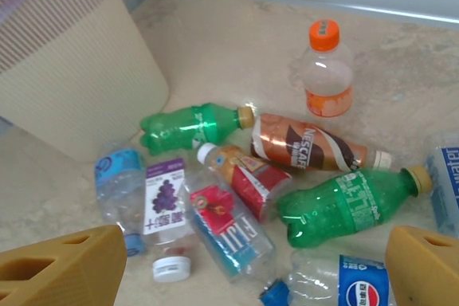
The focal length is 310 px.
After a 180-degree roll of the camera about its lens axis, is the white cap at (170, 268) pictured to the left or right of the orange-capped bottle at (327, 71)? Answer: right
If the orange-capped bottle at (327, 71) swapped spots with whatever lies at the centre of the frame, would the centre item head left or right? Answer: right
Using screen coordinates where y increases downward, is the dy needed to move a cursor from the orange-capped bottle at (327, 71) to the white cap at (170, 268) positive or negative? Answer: positive
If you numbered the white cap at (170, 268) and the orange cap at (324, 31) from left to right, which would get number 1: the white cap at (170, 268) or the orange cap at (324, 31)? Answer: the white cap
